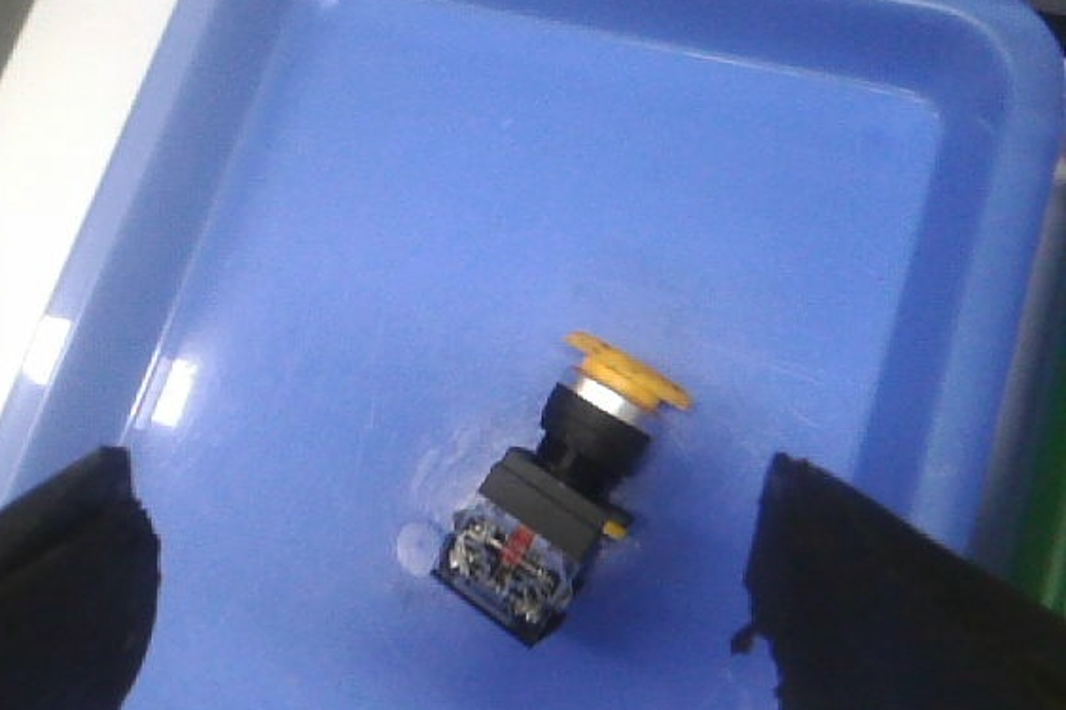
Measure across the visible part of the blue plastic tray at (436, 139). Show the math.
Real size ≈ 25.3 cm
Edges: (52, 314), (985, 462)
Size in pixels = sqrt((985 - 52)^2 + (462 - 314)^2) = 945 px
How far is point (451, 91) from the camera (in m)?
0.309
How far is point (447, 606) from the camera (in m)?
0.268
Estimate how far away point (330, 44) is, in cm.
32.4
